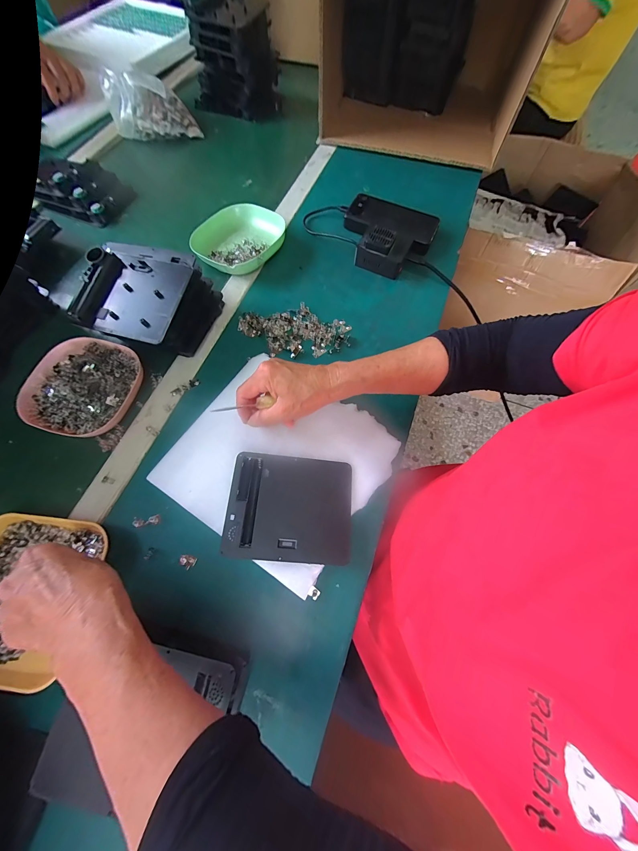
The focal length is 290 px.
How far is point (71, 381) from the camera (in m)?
0.373
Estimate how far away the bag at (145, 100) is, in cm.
60.2
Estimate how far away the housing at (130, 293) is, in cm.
36.3
